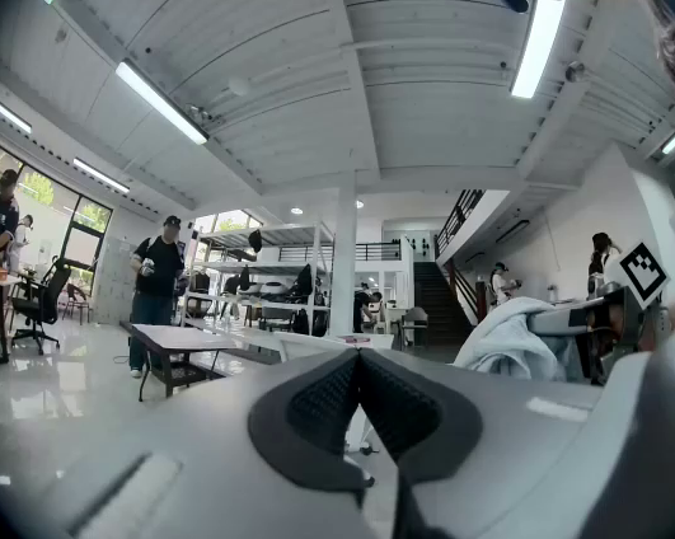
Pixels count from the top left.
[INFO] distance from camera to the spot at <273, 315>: 271.4 cm.
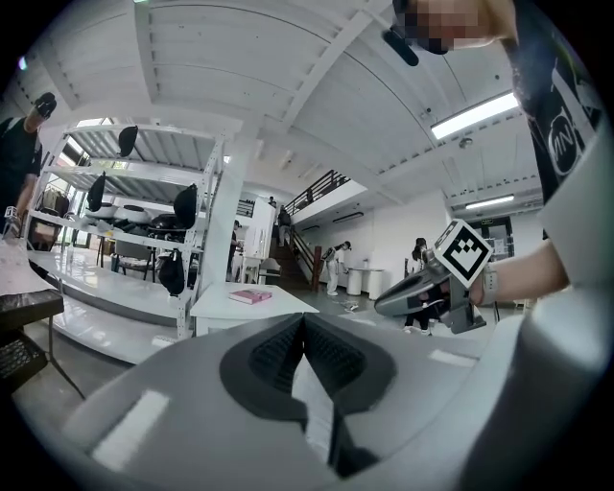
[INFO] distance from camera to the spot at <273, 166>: 715.3 cm.
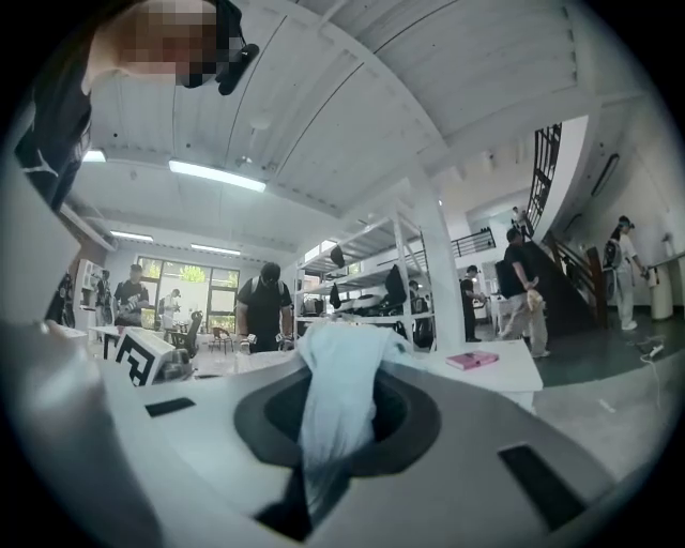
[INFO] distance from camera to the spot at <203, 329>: 369.6 cm.
